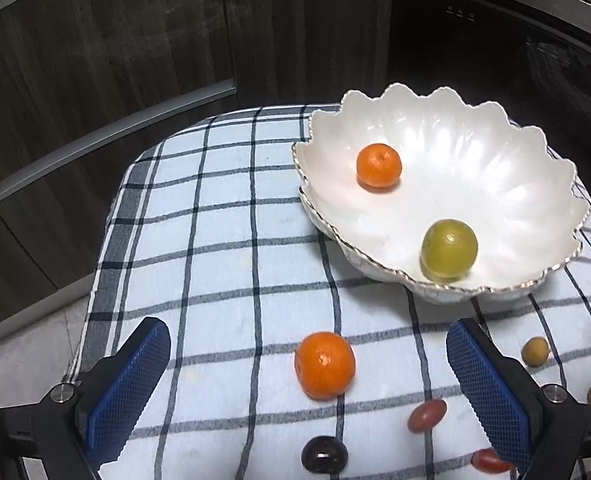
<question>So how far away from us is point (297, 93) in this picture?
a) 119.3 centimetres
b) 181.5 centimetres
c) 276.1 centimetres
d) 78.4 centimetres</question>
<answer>d</answer>
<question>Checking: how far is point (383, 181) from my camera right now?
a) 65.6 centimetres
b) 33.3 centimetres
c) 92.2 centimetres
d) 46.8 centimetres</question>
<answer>b</answer>
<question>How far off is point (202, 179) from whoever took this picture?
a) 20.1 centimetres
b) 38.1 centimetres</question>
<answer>b</answer>
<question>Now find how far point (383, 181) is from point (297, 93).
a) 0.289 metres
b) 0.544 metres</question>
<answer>b</answer>
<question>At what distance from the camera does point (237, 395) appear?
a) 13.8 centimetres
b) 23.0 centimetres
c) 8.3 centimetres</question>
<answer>b</answer>
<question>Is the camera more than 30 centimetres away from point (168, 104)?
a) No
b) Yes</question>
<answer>b</answer>
